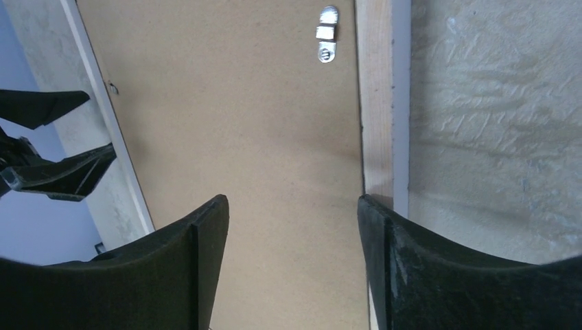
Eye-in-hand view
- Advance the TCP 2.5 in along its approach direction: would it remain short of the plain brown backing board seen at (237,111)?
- Yes.
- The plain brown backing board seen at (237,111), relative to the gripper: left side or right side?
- Left.
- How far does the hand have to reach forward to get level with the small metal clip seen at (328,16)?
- About 6.7 cm.
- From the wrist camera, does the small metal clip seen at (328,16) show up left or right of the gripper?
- Right.
